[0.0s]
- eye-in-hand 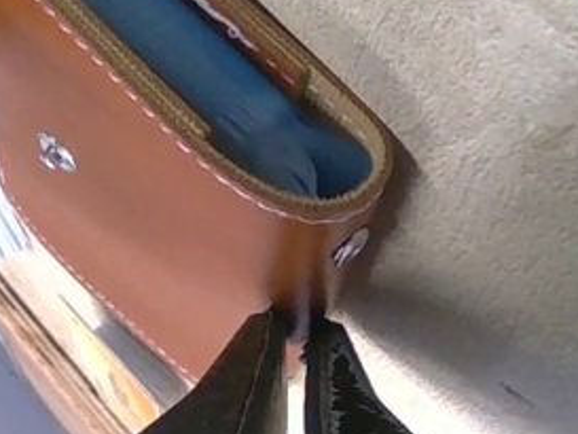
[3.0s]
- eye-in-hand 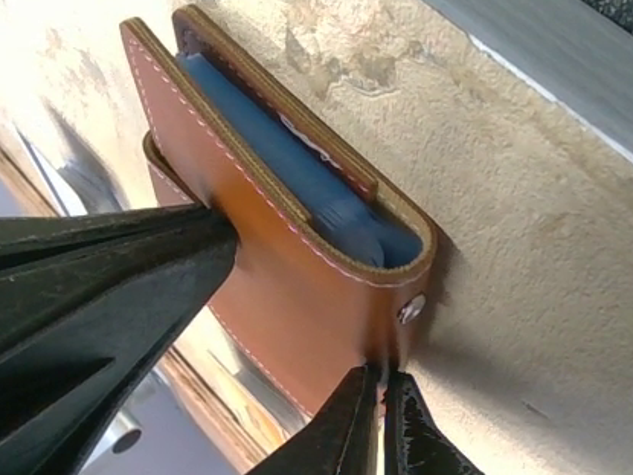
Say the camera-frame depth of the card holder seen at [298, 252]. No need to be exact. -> 12 cm.
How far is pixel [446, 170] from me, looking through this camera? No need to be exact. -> 10 cm.
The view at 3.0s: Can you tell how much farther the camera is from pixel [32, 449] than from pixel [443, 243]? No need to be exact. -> 3 cm.
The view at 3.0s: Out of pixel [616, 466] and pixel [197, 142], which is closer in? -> Pixel [616, 466].
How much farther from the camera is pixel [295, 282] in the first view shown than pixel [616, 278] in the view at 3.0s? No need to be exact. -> 5 cm.
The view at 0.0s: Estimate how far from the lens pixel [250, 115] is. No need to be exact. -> 11 cm.
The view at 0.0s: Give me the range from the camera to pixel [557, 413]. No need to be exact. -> 12 cm.
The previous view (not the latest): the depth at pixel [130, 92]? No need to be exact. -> 11 cm.
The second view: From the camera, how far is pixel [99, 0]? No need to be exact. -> 18 cm.
